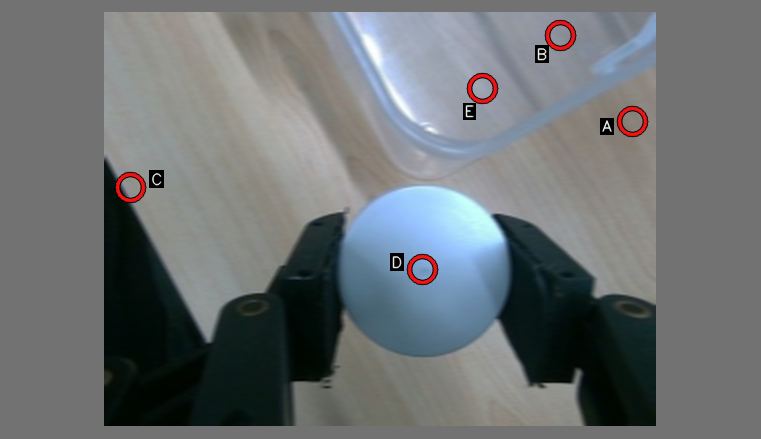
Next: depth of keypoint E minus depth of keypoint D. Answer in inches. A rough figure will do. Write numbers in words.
six inches

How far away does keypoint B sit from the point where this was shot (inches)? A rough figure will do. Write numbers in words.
ten inches

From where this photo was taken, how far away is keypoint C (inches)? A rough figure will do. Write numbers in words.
nine inches

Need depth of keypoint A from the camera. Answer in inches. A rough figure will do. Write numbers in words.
nine inches

